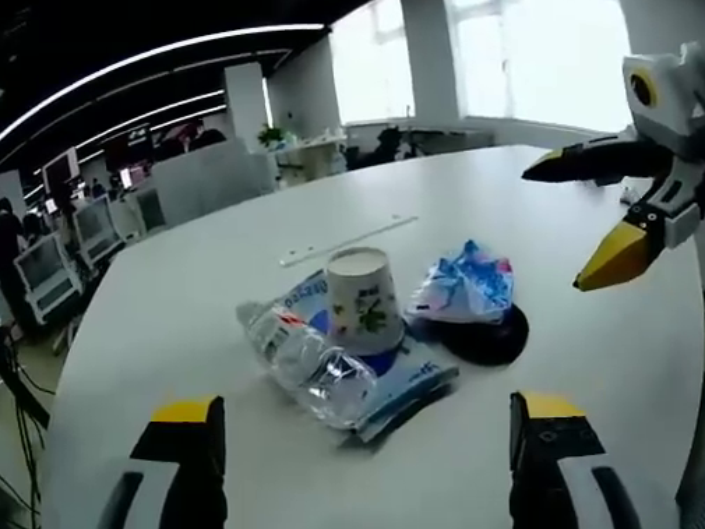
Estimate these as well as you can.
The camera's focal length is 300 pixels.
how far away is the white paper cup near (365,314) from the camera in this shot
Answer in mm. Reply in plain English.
From where the picture was taken, the white paper cup near (365,314) is about 244 mm away.
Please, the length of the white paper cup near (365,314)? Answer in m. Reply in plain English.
In the real world, the longest dimension of the white paper cup near (365,314) is about 0.096 m.
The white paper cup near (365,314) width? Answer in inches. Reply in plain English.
Side to side, the width of the white paper cup near (365,314) is about 2.2 in.
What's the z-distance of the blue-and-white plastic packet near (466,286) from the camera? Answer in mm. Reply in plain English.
In this image, the depth of the blue-and-white plastic packet near (466,286) is roughly 249 mm.
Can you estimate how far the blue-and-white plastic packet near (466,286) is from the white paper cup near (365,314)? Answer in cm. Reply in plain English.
The white paper cup near (365,314) and the blue-and-white plastic packet near (466,286) sit about 9.3 cm from each other.
